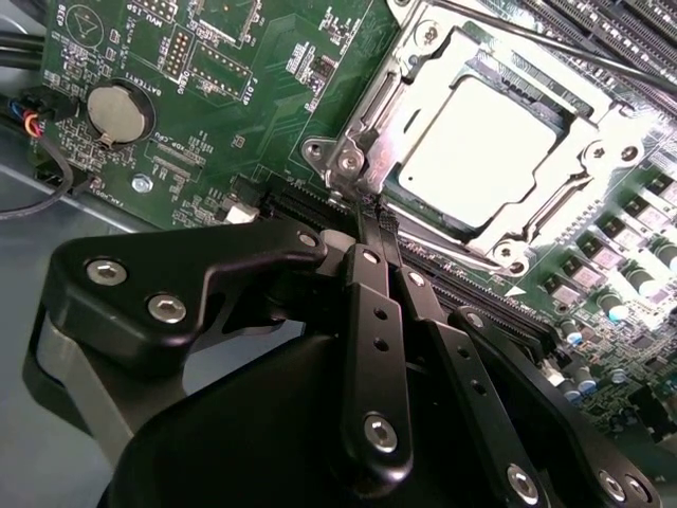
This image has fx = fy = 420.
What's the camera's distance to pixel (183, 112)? 14.8 cm
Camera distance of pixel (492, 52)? 12.6 cm
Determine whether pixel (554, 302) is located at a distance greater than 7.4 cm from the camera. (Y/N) Y
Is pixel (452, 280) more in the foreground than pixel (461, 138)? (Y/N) N
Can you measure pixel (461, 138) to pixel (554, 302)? 9.0 cm
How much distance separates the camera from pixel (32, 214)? 14.9 cm
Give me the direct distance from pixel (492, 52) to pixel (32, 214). 16.5 cm
